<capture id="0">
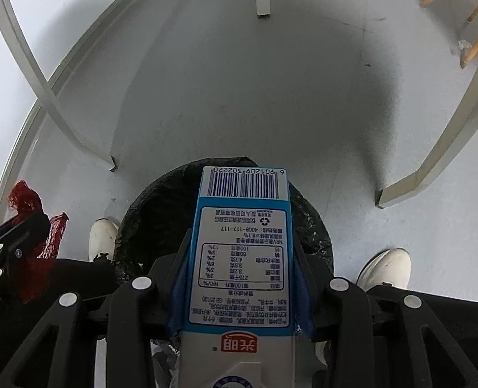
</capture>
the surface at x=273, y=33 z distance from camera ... 65.0 centimetres
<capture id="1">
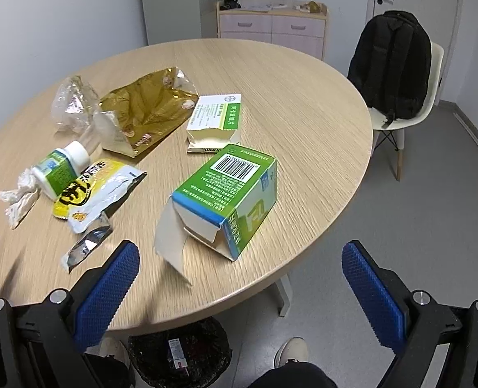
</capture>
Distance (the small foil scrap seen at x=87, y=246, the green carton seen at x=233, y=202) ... 13.7 centimetres
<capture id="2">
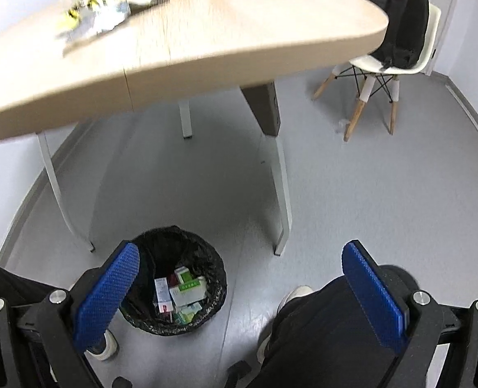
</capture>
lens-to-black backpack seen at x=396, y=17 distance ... 67.0 centimetres
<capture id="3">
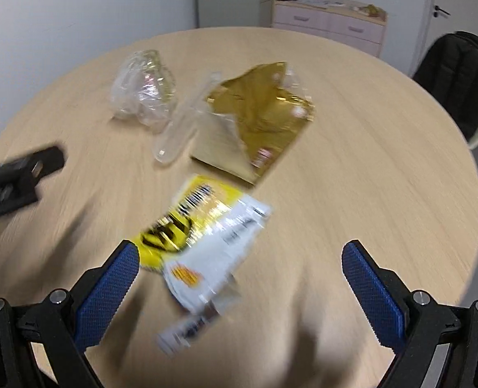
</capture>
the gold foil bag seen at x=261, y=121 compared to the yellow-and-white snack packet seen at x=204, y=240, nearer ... The yellow-and-white snack packet
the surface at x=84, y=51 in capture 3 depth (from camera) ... 72.2 centimetres
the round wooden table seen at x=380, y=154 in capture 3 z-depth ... 24.8 centimetres
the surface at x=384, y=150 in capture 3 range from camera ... 25.1 centimetres
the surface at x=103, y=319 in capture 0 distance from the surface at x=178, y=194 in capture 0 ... 27.3 centimetres
